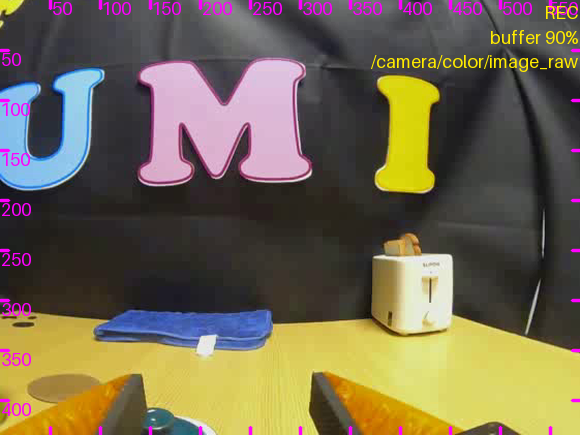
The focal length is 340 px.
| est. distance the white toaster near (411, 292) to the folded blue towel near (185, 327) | 47.0 cm |
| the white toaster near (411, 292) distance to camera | 60.0 cm |
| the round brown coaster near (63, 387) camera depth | 30.5 cm |
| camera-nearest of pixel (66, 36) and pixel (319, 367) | pixel (319, 367) |
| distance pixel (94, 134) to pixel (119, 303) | 48.0 cm |
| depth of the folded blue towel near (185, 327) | 64.0 cm |
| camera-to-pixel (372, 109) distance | 75.0 cm |
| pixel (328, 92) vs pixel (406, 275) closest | pixel (406, 275) |
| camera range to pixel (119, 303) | 71.8 cm |
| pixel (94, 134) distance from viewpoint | 66.6 cm |
